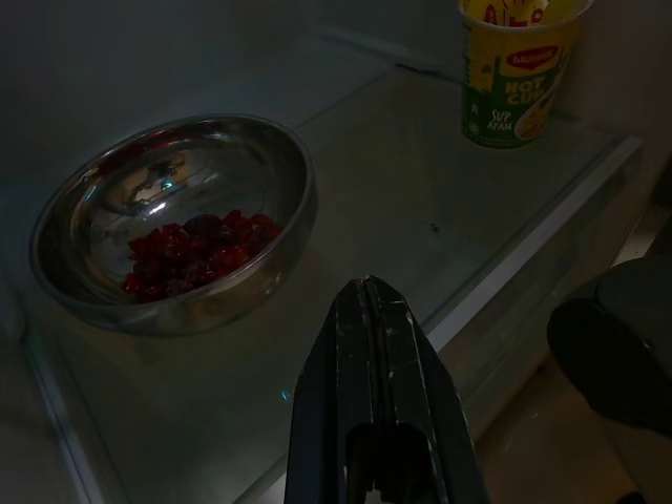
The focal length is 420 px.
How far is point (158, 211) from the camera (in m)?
0.30
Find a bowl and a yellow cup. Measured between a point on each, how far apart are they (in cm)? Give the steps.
Bowl: pixel (185, 168), depth ~ 30.5 cm
Yellow cup: pixel (515, 63), depth ~ 28.6 cm
Offset across the image ~ 24.2 cm
Depth offset = 30.5 - 28.6 = 1.9 cm
Distance = sqrt(offset across the image**2 + depth offset**2) = sqrt(24.2**2 + 1.9**2) = 24.3 cm
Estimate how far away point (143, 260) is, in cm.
28.4
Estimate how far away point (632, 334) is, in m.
0.23
